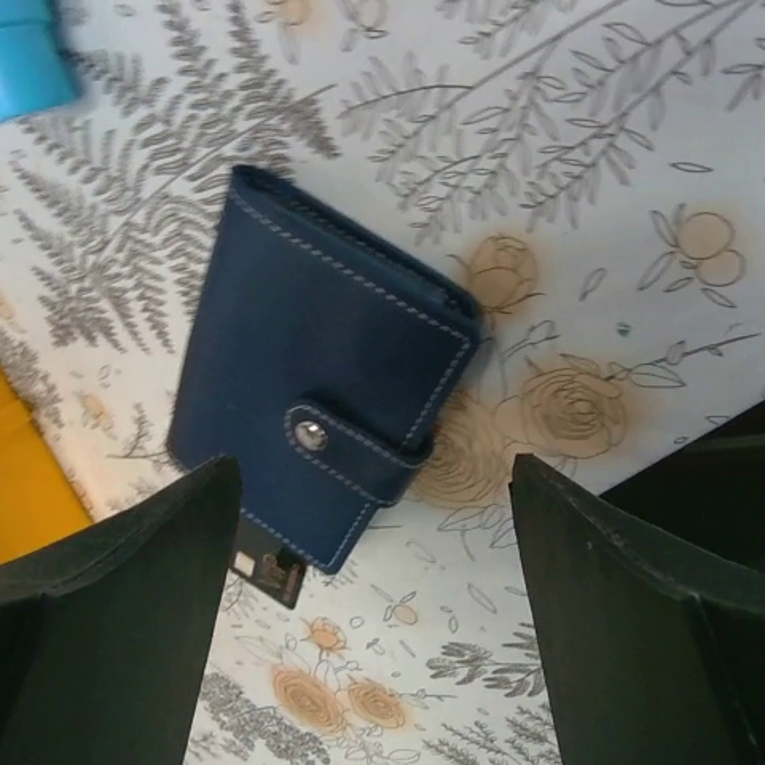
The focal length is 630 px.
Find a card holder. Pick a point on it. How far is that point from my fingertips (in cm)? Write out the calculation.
Where the fingertips would meet: at (373, 472), depth ~ 14.9 cm
Card holder: at (332, 343), depth ~ 16.1 cm
Forward = object depth - fingertip depth = 16.1 - 14.9 = 1.2 cm
Right of the fingertips ~ -1.1 cm
Down from the fingertips ~ -3.1 cm
Straight-line distance = sqrt(forward**2 + right**2 + down**2) = sqrt(1.2**2 + (-1.1)**2 + (-3.1)**2) = 3.5 cm
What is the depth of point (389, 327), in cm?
15.2
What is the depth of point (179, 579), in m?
0.10
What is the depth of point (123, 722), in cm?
8.2
